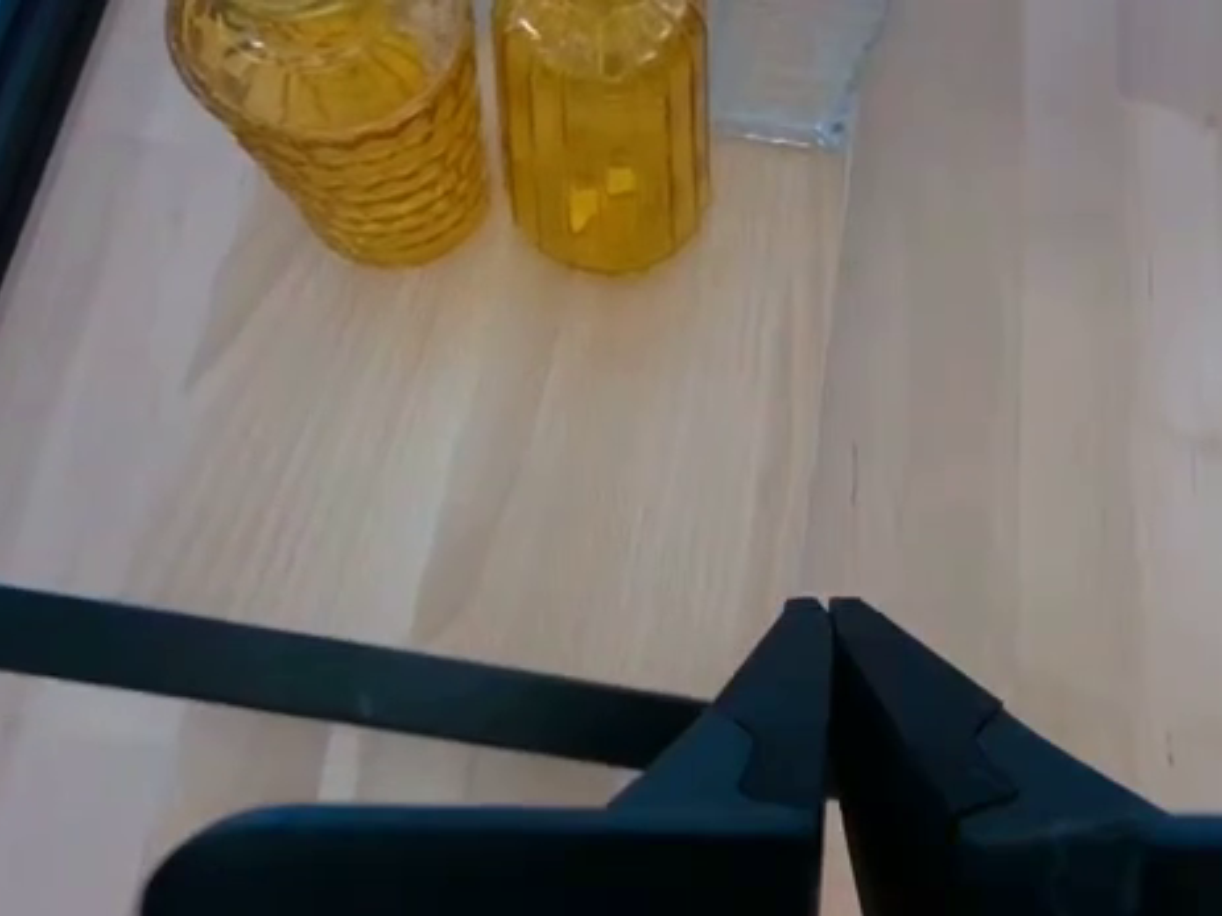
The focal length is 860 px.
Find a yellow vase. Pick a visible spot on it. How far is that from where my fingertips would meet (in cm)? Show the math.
Where the fingertips would meet: pixel (820, 633), depth: about 11.0 cm
Yellow vase: pixel (603, 56), depth: about 20.5 cm
Ahead = object depth - fingertip depth = 20.5 - 11.0 = 9.5 cm
Right of the fingertips: about -4.3 cm
Down from the fingertips: about -12.2 cm
Total distance = sqrt(ahead^2 + right^2 + down^2) = sqrt(9.5^2 + (-4.3)^2 + (-12.2)^2) = 16.0 cm
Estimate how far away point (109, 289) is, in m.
0.30
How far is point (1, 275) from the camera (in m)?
0.30
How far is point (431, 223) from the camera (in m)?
0.26
